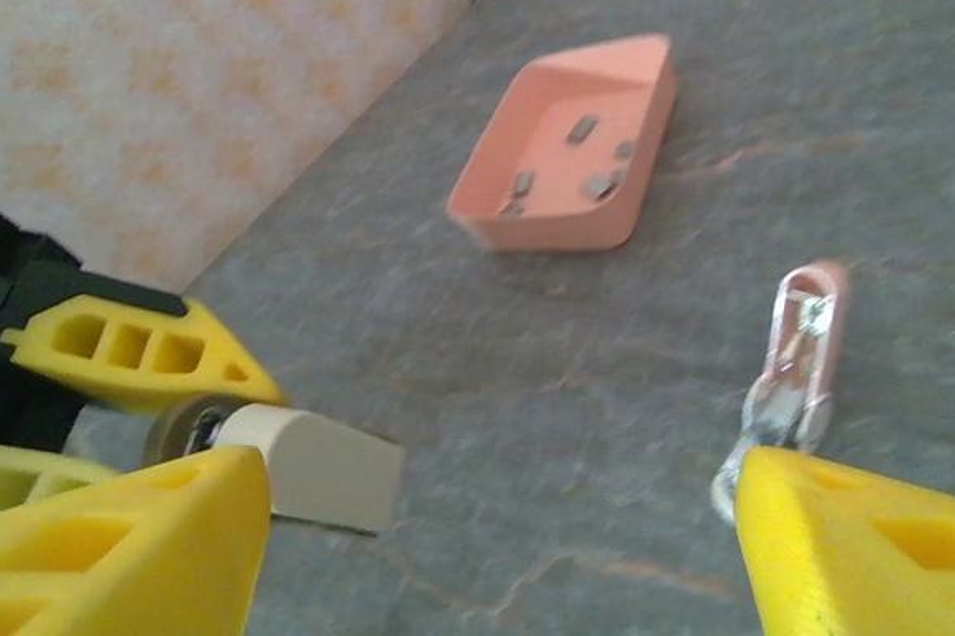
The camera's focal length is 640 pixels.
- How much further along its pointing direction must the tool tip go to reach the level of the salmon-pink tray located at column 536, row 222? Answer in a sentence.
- Moving straight along its axis, the tool tip reaches the level of the salmon-pink tray located at column 536, row 222 after 30.1cm.
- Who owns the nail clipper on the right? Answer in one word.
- Unknown
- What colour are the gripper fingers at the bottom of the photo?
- Bright yellow
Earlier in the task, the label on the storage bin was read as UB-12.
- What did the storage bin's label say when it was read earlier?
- UB-12
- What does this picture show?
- Yellow gripper fingers are over a grey veined surface with a shallow pink tray holding small grey pieces, a nail clipper, and a pale object on the left near another yellow gripper.
